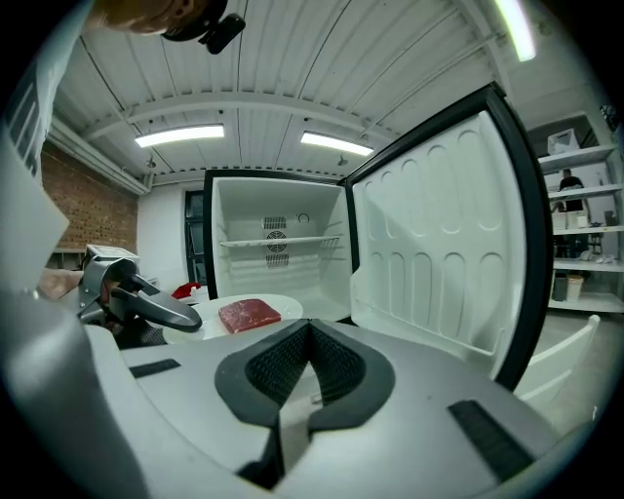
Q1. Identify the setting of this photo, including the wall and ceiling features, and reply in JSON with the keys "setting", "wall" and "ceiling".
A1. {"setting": "indoor room resembling a workshop or lab", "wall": "partly brick and partly white", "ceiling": "white ribbed panels with tube lights"}

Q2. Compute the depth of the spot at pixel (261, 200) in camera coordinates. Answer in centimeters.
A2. 46.2

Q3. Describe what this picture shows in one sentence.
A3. A wide-angle view over a gripper shows a small open, empty fridge behind a white plate holding a flat red item that looks like raw meat, in a room with shelves and a brick wall.

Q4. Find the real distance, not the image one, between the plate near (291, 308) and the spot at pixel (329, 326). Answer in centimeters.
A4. 13.8

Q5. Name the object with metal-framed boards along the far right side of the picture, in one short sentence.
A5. It is a set of white shelves with various items on it.

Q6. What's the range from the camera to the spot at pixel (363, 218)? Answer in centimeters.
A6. 37.1

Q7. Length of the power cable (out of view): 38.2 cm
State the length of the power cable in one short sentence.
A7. The power cable is 38.2 cm long.

